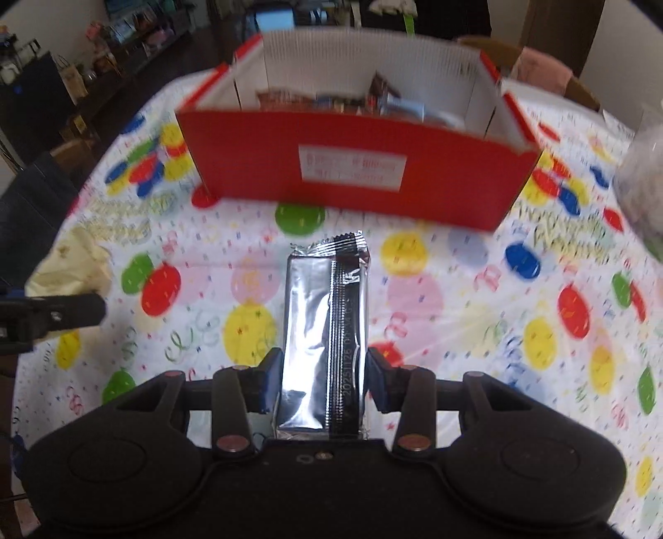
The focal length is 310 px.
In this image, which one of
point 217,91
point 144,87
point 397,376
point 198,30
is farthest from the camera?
point 198,30

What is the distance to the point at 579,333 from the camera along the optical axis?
20.9 centimetres

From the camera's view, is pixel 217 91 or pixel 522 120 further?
pixel 217 91

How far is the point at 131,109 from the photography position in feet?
5.993

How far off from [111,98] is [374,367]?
3.000 m

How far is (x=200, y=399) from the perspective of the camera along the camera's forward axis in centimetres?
8.5

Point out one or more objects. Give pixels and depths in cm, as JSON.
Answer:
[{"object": "silver foil snack bar", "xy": [323, 332], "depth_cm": 14.3}, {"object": "red cardboard box", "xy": [356, 178], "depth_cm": 23.7}, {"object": "yellow bag", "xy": [75, 265], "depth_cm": 12.7}]

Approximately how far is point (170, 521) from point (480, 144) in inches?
9.15

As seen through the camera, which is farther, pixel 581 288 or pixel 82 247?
pixel 581 288

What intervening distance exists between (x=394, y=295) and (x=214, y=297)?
0.144 m

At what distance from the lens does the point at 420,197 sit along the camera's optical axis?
241 mm

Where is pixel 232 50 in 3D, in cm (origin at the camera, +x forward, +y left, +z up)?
(224.8, 89.1, 221.4)

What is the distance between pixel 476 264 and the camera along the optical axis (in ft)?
0.808

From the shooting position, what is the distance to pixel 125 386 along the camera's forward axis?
20.4 centimetres

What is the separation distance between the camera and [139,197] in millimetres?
300

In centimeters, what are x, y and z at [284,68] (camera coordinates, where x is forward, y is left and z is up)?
(33.7, 5.4, 28.4)

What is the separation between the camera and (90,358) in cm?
21.4

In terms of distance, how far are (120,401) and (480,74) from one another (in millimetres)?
417
